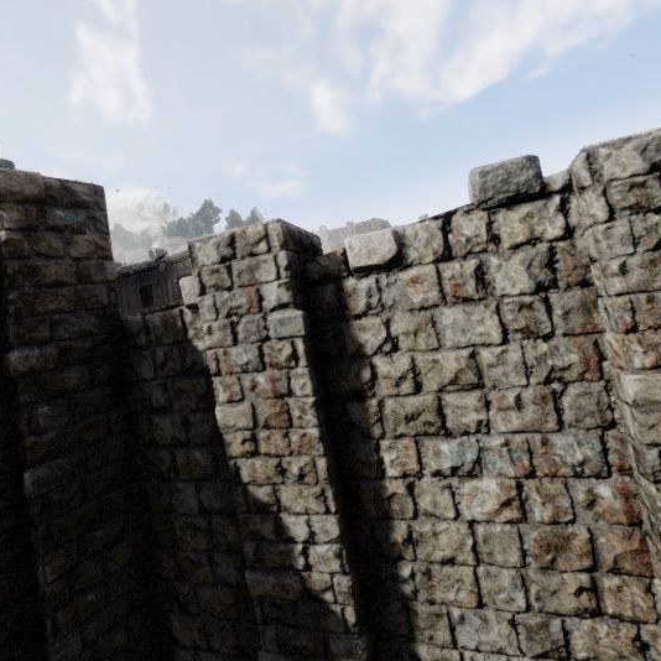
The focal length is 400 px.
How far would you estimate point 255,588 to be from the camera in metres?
4.83

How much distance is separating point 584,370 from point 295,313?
3.01m

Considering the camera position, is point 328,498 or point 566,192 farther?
point 328,498

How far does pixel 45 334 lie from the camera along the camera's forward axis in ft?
16.8

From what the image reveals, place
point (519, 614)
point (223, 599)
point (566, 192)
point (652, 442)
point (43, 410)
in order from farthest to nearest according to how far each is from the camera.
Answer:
point (223, 599)
point (43, 410)
point (519, 614)
point (566, 192)
point (652, 442)

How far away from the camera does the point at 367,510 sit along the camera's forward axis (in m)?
4.74

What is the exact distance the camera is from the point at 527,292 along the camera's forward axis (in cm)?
398

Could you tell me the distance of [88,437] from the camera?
5.44 metres

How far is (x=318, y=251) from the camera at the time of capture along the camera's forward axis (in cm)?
542

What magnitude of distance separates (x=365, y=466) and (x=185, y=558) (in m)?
3.08

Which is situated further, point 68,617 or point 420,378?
point 68,617

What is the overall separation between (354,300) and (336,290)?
10.1 inches

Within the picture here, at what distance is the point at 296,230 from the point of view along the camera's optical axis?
15.6ft

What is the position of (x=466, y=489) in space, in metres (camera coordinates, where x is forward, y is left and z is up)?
(4.34, -1.48, -1.72)

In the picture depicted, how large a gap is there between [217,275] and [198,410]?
193 centimetres

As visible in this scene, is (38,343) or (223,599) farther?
(223,599)

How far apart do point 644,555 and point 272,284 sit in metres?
4.61

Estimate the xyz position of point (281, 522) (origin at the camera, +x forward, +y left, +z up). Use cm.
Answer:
(468, 56, -221)

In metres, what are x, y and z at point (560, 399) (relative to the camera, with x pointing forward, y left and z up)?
(3.97, -2.32, -0.69)

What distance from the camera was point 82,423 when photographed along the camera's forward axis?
539cm

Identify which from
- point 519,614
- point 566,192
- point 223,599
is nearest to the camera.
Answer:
point 566,192

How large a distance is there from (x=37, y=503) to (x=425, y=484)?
4.62 m

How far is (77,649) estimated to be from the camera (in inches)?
202
